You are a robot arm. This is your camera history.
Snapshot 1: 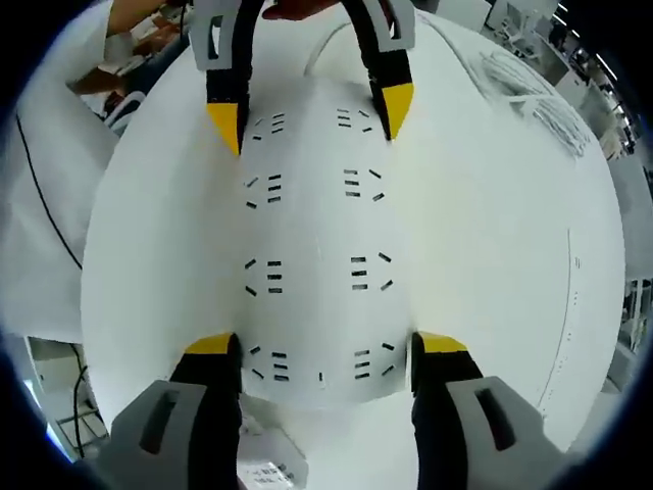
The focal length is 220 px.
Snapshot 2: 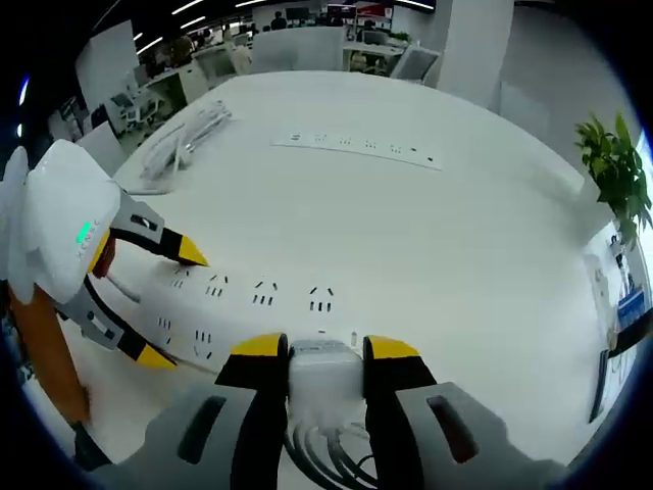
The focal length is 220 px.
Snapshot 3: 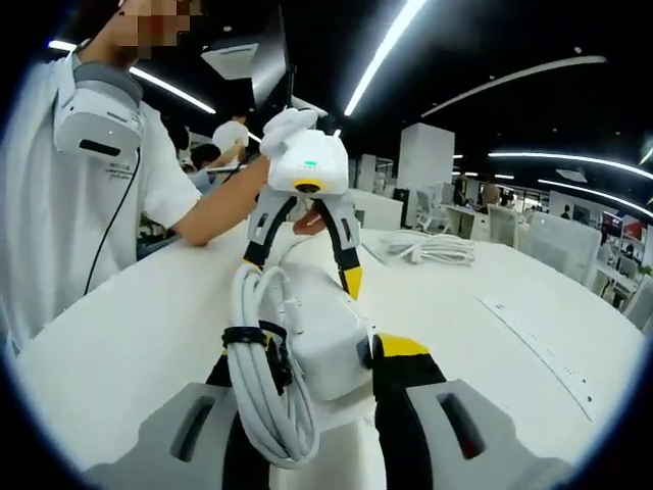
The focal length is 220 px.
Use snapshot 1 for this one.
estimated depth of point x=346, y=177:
106 mm
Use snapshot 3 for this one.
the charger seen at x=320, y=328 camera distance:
98 mm
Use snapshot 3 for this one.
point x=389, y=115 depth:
3932 mm
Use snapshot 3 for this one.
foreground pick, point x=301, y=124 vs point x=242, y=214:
point x=301, y=124
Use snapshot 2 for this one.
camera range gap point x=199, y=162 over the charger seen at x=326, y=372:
222 mm
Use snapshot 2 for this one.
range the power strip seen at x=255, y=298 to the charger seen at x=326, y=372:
104 mm
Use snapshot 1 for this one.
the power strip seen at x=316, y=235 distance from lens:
99 mm
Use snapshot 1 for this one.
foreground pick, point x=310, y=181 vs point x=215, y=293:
point x=310, y=181
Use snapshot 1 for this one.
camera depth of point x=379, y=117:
120 mm
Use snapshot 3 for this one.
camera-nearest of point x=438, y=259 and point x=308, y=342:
point x=308, y=342
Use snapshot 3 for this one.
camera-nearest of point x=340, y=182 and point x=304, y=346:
point x=304, y=346
